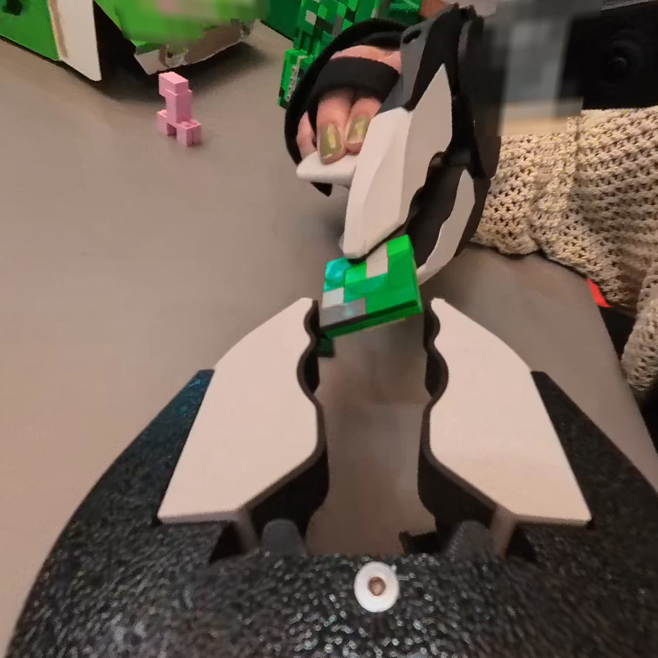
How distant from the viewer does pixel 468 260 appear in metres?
0.306

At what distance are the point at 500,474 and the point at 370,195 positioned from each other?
97mm

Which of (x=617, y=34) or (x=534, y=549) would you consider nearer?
(x=534, y=549)

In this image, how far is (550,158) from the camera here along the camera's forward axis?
29.2cm

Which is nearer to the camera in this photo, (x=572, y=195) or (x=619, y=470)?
(x=619, y=470)

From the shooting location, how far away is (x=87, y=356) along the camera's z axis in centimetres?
17.1

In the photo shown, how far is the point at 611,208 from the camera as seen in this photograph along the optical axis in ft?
0.995

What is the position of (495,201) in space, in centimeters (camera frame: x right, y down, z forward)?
(14.5, -11.1, 30.2)

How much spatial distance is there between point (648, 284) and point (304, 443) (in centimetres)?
32.1

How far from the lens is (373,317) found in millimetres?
113

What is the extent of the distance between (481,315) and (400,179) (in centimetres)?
16.9

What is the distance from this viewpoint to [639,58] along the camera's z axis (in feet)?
0.454

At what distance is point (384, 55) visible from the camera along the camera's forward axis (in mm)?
174

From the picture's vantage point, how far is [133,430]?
157 mm

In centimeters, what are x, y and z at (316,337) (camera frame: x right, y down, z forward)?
(-0.3, 0.3, 12.0)

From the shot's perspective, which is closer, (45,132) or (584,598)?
(584,598)

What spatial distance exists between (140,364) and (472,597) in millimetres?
163

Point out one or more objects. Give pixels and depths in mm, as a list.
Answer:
- knitted sleeve (647, 198): 275 mm
- grey table (75, 318): 181 mm
- small green plate (373, 294): 116 mm
